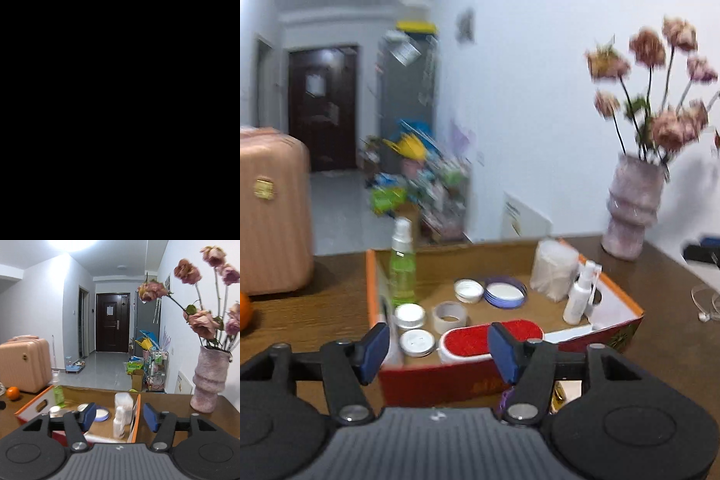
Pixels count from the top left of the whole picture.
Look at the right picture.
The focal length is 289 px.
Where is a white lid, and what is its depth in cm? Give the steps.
Position in the image: (469, 290)
Endpoints: (454, 291), (484, 291)
Size in pixels = 484 − 454 = 30 px
Actual size ≈ 4.5 cm
Depth = focal length × actual size ÷ size in pixels = 289 × 4.5 ÷ 30 = 43.4 cm
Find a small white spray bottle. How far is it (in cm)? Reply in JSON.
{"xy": [579, 297], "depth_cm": 36.5}
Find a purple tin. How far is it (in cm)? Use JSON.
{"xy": [506, 291], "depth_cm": 44.5}
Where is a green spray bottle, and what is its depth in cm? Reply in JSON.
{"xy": [402, 266], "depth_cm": 38.3}
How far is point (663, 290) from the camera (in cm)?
47.6
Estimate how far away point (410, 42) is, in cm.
226.5
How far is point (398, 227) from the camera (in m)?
0.363
